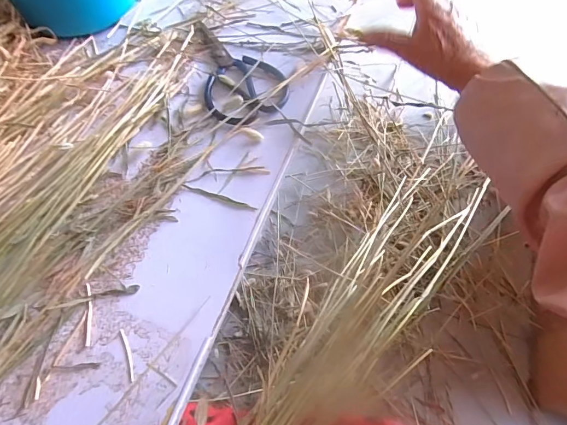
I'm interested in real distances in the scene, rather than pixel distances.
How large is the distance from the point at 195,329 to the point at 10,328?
168 mm

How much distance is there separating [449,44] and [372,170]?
1.919 feet

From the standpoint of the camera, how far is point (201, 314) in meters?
0.335

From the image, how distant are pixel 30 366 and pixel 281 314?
1.707ft

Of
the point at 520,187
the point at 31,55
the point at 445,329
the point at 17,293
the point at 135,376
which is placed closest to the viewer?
the point at 520,187

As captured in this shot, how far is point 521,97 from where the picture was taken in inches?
11.01

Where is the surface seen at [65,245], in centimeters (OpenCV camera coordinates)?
(-21.9, 3.3, 37.1)

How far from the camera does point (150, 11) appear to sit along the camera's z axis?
0.519m

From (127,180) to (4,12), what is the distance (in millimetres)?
312

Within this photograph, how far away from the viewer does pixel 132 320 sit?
33.8 centimetres

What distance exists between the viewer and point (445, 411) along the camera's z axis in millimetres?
710

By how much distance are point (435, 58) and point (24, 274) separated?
0.439 m

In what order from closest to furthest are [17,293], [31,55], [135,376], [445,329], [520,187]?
1. [520,187]
2. [135,376]
3. [17,293]
4. [31,55]
5. [445,329]

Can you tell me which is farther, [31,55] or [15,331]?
[31,55]

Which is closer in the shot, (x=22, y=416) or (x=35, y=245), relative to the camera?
(x=22, y=416)

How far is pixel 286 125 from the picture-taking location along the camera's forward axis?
0.424 m

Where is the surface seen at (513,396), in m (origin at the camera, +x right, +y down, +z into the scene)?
(0.446, 0.358, 0.718)

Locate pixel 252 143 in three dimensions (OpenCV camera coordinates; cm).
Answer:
(-3.4, -7.7, 41.5)

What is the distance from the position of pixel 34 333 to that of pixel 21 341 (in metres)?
0.012

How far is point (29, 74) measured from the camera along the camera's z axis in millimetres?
461

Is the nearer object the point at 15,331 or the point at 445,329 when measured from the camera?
the point at 15,331

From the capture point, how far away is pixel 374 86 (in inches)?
41.80

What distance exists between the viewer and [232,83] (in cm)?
44.0
